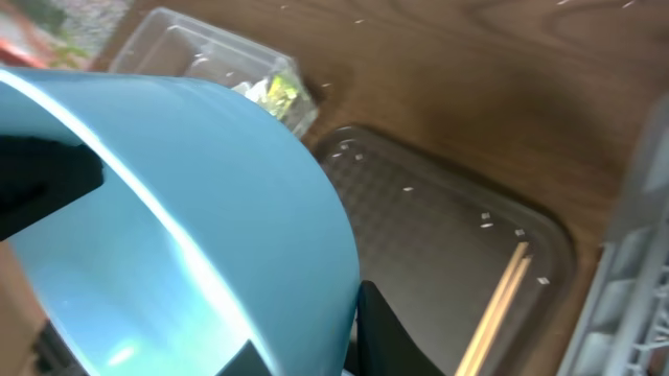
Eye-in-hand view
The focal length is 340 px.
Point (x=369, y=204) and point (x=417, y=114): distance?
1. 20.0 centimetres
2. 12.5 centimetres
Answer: 2
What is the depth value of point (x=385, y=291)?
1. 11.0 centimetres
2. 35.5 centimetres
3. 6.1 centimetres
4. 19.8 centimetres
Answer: 2
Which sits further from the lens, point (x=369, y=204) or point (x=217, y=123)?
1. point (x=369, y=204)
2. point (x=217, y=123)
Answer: 1
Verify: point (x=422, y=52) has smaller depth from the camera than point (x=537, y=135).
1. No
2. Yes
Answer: 1
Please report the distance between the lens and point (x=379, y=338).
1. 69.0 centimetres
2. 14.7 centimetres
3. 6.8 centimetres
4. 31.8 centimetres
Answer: 3
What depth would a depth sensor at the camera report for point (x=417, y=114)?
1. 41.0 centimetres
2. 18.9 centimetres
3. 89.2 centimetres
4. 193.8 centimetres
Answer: 1
